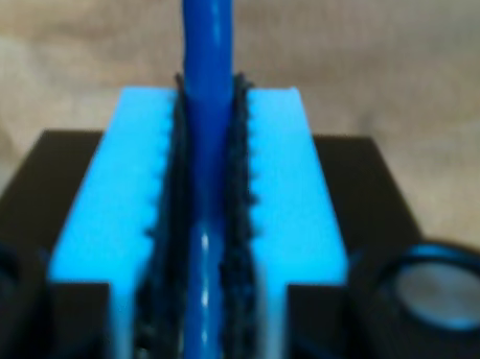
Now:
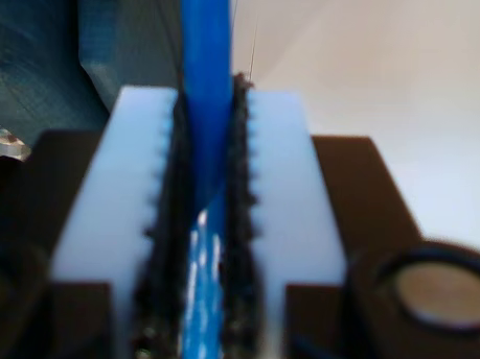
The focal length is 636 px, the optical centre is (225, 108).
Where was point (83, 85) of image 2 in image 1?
out of view
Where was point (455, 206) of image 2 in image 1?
out of view
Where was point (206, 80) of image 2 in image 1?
moved
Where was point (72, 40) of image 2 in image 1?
out of view
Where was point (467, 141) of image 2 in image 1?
out of view
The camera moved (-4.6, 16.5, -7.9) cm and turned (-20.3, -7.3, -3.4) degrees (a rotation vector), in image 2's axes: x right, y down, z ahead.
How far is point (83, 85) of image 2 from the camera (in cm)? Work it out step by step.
Same point in image 1: out of view, so can't triangulate
Depth ~ 126.0 cm
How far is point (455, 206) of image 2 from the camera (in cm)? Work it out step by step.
Same point in image 1: out of view, so can't triangulate
Depth ~ 169.3 cm
